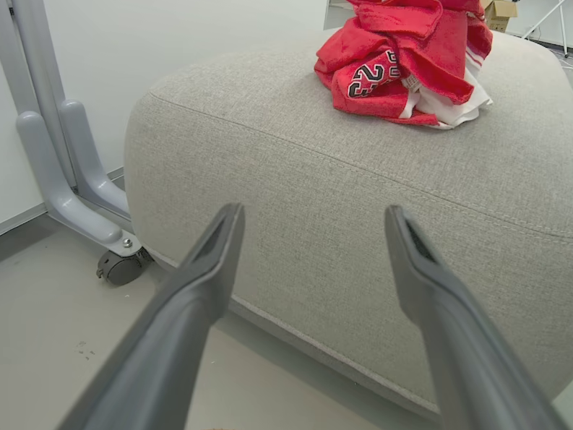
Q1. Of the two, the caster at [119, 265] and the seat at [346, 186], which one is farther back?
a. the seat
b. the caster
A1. b. the caster

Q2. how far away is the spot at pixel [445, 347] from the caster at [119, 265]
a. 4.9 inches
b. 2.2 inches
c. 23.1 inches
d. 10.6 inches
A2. c. 23.1 inches

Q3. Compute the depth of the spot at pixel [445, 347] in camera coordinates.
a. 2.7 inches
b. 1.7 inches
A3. a. 2.7 inches

